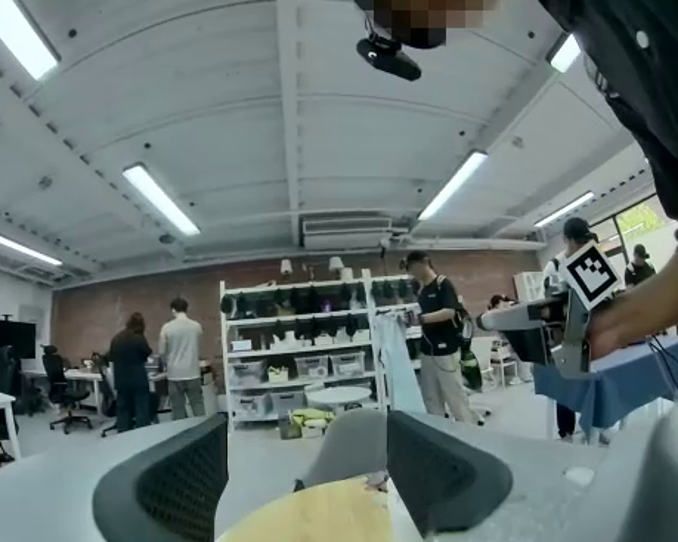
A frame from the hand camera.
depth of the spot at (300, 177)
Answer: 2.49 m.
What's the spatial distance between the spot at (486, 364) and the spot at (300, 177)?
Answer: 2.94 m.
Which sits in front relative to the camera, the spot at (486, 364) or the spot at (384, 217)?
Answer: The spot at (486, 364).
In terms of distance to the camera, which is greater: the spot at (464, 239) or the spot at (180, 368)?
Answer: The spot at (464, 239).
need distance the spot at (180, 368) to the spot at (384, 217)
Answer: 3.32 m.
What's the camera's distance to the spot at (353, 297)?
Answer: 3.04 m.
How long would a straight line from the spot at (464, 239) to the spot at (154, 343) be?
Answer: 5.83 m.
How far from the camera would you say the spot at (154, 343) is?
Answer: 2.83 m.
